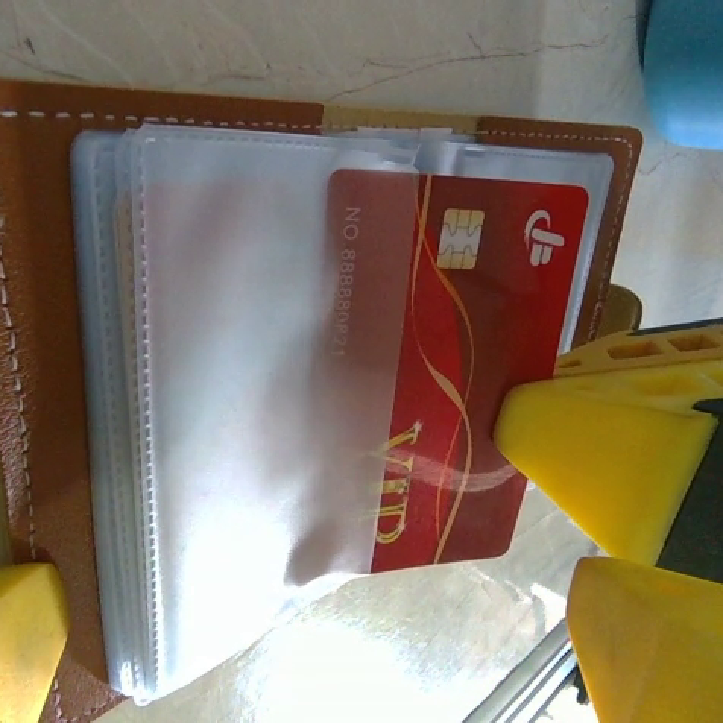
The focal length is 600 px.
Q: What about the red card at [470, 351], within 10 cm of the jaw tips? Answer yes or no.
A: yes
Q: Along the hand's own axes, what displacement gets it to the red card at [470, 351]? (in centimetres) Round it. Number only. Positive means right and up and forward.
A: (3, 2, 4)
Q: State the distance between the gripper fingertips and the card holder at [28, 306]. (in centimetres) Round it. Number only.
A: 6
